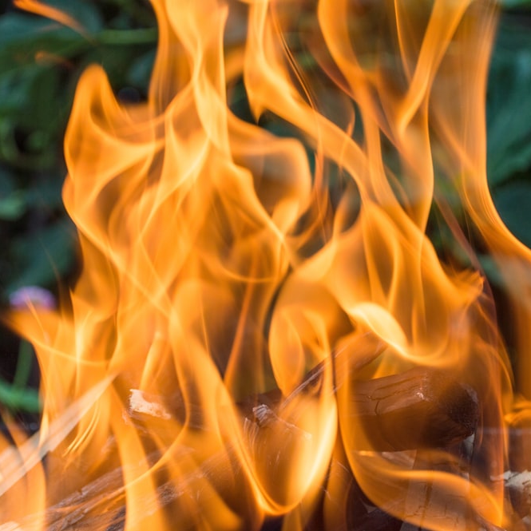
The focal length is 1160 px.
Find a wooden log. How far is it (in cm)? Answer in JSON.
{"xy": [414, 410], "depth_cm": 81.0}
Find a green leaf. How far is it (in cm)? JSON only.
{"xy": [519, 115], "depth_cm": 115.0}
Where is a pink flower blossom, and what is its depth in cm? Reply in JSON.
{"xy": [33, 299], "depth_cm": 126.6}
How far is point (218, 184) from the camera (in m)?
1.03
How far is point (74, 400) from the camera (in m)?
0.94
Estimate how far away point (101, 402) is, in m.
0.91
